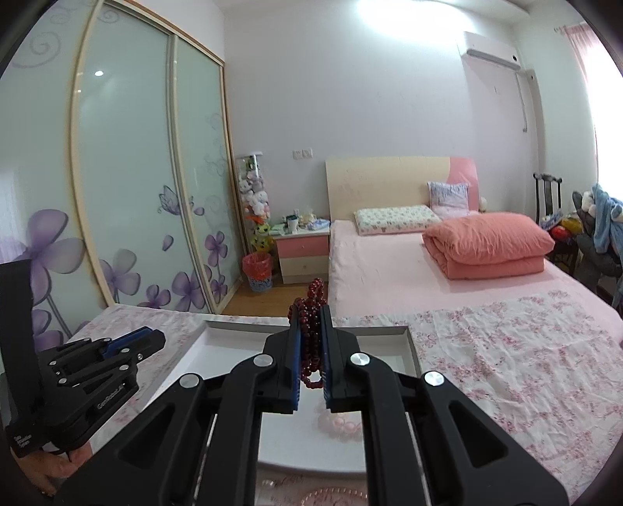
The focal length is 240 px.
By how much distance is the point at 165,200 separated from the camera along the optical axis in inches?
49.57

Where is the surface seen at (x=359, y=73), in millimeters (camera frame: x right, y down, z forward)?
(445, -1664, 1739)

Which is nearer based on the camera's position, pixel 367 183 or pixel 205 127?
pixel 205 127

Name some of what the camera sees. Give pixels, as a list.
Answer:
- dark red bead strand [310,311]

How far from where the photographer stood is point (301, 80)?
182.2 cm

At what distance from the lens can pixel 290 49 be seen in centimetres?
170.3

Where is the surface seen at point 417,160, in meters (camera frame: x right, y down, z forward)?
(0.959, -0.839, 1.911)

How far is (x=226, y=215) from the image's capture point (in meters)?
2.026

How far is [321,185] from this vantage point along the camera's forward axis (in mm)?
2157

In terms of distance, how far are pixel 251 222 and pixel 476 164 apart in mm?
2319

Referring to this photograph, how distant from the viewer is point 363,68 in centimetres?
171.5

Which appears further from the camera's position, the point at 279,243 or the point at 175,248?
the point at 279,243

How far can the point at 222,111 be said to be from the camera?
190.8cm

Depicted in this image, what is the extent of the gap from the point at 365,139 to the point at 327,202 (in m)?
0.691

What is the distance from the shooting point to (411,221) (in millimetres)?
1671

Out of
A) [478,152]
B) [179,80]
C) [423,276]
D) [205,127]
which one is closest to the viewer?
[423,276]

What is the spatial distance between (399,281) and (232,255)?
5.019 ft

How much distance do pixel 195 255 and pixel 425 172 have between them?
80.11 inches
